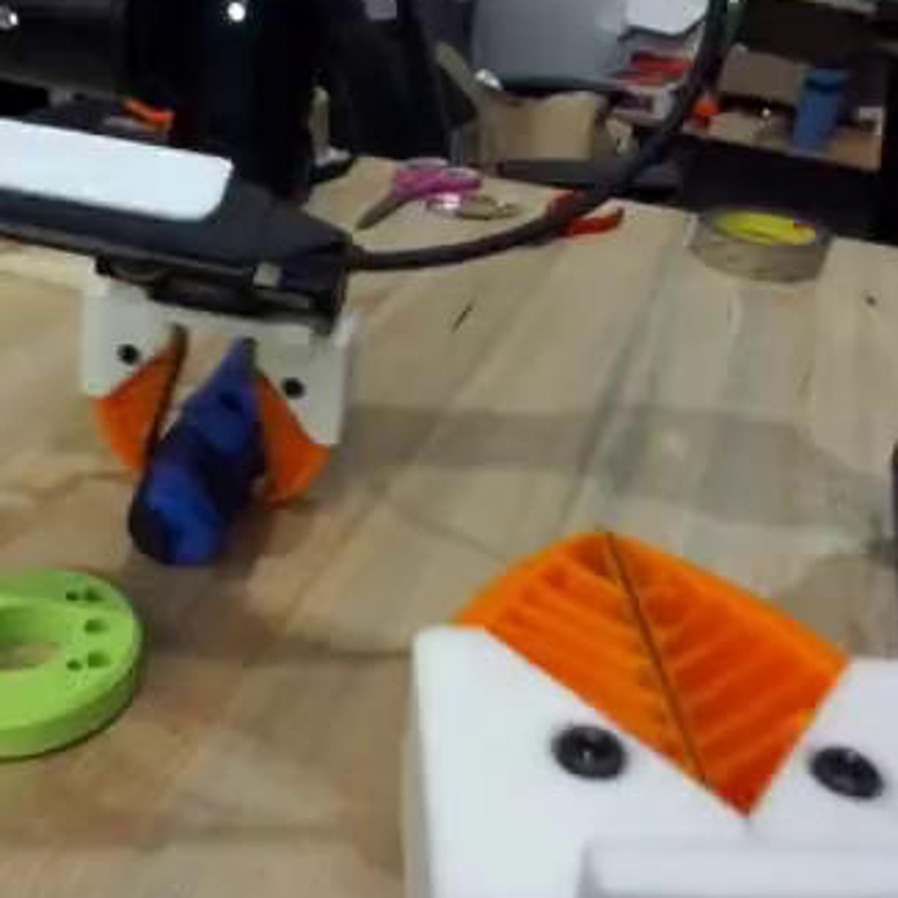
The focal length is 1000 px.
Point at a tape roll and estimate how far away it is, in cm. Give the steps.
Location: (756, 243)
Edge pixels: (694, 234), (825, 255)
Apparent size = sqrt((825 - 694)^2 + (255 - 234)^2) = 133 px
True size: about 10.2 cm
Depth = focal length * true size / apparent size = 1000 * 10.2 / 133 = 76.7 cm
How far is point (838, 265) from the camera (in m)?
0.83
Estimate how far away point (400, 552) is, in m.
0.47
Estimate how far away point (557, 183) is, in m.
1.12
